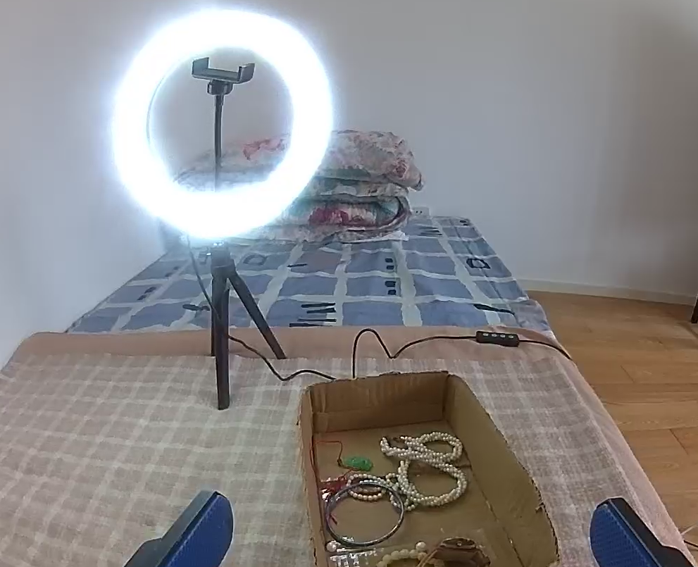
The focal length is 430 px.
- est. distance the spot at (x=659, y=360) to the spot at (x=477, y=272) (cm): 80.8
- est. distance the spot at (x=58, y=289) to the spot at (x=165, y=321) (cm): 29.2
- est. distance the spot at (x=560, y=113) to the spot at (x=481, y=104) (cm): 32.3
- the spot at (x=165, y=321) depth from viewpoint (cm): 78.3
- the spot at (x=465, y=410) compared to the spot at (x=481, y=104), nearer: spot at (x=465, y=410)
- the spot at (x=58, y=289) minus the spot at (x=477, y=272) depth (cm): -23.8
